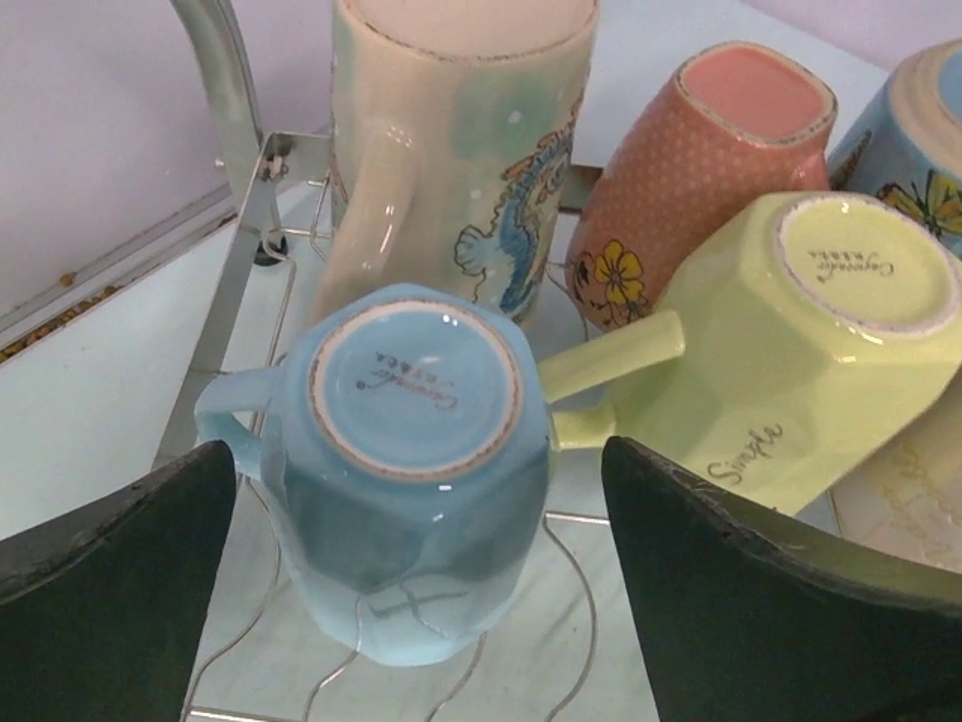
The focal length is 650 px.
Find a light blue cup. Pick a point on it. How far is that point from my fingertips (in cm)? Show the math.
Where the fingertips would meet: at (410, 441), depth ~ 14.9 cm
Light blue cup: at (397, 462), depth ~ 13.5 cm
Ahead = object depth - fingertip depth = 13.5 - 14.9 = -1.4 cm
Right of the fingertips ~ -0.2 cm
Down from the fingertips ~ 0.3 cm
Distance = sqrt(ahead**2 + right**2 + down**2) = sqrt((-1.4)**2 + (-0.2)**2 + 0.3**2) = 1.4 cm
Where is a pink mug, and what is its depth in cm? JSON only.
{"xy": [725, 142], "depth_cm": 20.6}
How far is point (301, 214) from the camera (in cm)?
36.5
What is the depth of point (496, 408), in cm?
14.2
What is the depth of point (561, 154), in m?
0.197
